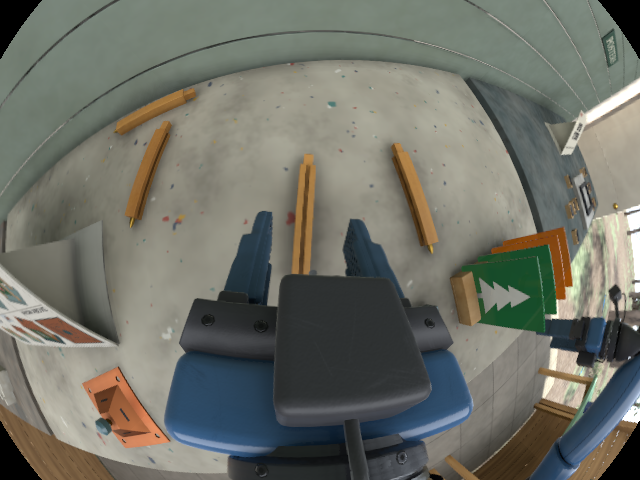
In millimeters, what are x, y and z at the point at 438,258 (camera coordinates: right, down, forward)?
(176, 28, 297)

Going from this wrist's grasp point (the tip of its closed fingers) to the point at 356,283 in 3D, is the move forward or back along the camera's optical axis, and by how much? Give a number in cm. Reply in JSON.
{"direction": "back", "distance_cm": 10.2}

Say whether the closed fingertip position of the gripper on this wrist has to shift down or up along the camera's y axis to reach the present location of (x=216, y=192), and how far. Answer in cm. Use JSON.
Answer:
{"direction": "up", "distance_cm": 5.6}

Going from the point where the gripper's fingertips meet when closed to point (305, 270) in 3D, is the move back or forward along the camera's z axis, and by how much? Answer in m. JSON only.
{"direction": "forward", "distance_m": 0.088}

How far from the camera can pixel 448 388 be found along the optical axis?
50 mm

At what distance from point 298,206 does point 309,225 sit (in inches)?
1.03

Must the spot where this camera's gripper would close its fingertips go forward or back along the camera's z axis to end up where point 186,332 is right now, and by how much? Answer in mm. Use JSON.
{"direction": "back", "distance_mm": 102}

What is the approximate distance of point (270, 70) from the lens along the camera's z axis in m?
0.311

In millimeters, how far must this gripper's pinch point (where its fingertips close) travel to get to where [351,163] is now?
182

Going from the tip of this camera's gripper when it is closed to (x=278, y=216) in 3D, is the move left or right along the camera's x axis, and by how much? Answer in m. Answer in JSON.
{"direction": "left", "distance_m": 0.044}

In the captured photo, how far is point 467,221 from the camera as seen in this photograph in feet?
1.042

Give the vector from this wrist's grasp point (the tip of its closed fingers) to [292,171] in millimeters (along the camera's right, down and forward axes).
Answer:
(-29, -85, 126)

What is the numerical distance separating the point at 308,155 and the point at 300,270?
14.7cm

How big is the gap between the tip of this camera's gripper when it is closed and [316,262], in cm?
11.6

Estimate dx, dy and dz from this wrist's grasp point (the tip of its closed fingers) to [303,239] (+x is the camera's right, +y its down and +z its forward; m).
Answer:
(-0.012, 0.006, 0.098)

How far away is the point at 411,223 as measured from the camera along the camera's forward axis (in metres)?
0.298

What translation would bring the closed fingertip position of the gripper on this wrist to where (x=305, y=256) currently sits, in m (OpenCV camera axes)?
(-0.009, 0.025, 0.090)

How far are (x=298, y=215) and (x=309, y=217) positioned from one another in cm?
1.3

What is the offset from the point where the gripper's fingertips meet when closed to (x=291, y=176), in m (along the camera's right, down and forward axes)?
(-0.030, -0.078, 0.124)

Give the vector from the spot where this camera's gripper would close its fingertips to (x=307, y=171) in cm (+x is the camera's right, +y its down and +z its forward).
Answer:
(-0.8, -8.1, 11.3)
